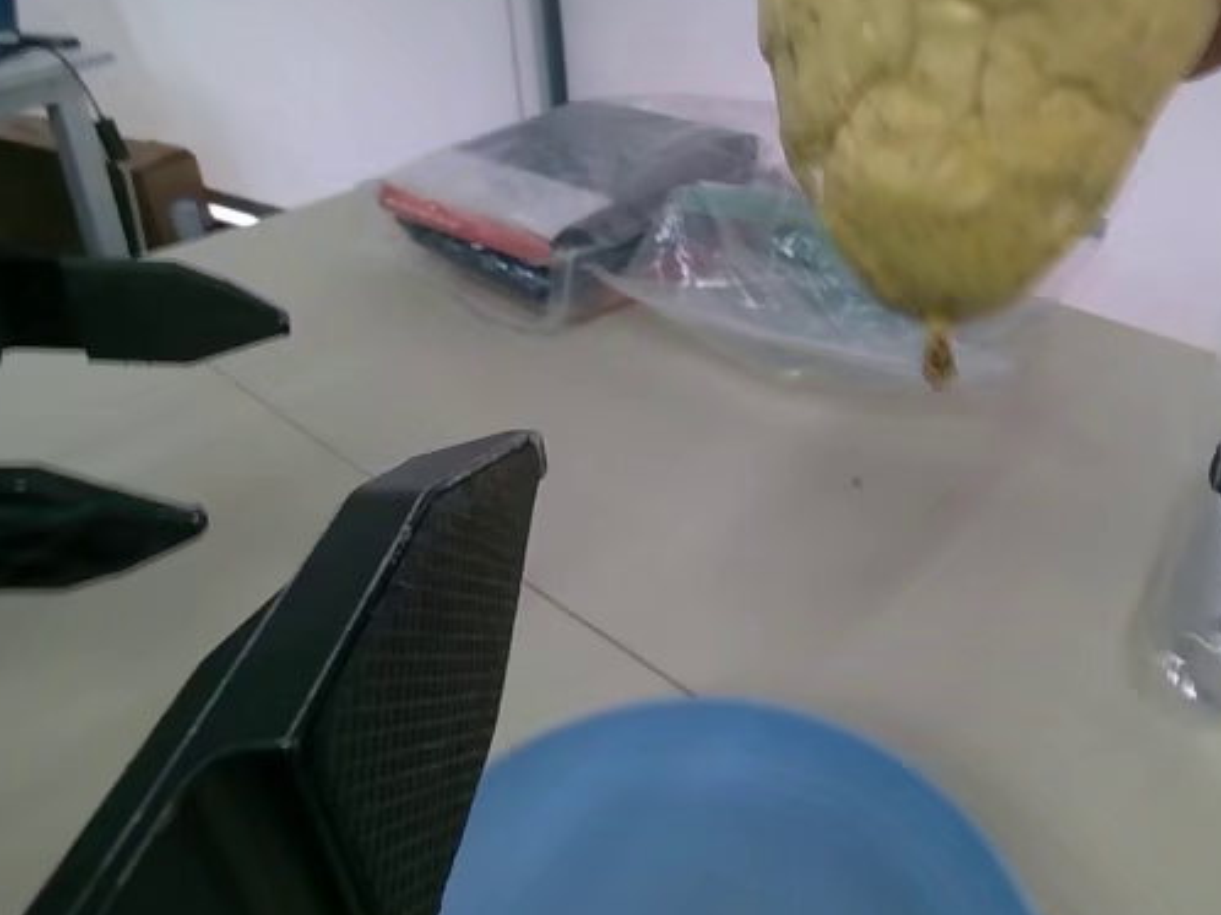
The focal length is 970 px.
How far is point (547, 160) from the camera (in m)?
0.690
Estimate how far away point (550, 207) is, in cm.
62.0
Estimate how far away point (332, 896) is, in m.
0.062
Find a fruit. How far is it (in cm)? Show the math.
Position in the image: (994, 57)
Opposite edges: (778, 101), (1165, 101)
Apparent span = 1165 - 778 = 387 px
Physical span ≈ 5.2 cm
Depth = focal length × physical span / apparent span = 970 × 5.2 / 387 = 13.0 cm
